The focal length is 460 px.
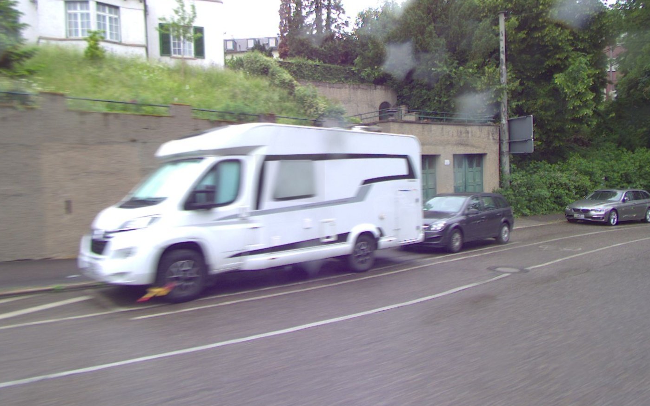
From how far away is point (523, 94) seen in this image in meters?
27.0

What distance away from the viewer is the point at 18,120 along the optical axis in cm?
923

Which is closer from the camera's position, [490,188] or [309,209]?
[309,209]

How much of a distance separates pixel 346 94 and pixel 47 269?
19967mm

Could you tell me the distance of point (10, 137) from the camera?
913 cm

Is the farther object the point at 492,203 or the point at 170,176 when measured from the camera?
the point at 492,203

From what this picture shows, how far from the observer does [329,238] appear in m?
8.37

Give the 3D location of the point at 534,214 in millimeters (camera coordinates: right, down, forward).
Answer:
(9386, 480, 21039)

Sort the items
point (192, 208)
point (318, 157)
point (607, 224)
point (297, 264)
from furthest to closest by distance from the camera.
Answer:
1. point (607, 224)
2. point (318, 157)
3. point (297, 264)
4. point (192, 208)

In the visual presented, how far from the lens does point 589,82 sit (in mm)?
29284

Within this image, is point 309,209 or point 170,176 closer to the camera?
point 170,176

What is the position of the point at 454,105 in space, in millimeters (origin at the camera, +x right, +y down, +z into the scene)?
(6719, -4886, 24077)

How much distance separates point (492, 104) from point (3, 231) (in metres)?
21.6

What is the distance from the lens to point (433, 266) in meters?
9.44

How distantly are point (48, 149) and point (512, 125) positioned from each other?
1957 cm

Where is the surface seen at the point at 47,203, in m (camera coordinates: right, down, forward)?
(-5.90, 0.02, 9.47)

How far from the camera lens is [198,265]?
673 centimetres

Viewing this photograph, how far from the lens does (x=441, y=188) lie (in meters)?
20.1

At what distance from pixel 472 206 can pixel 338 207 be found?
201 inches

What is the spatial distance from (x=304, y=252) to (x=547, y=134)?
22492mm

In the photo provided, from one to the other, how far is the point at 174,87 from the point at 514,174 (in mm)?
16159

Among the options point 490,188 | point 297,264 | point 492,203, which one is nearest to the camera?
point 297,264

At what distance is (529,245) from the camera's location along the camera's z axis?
12405mm
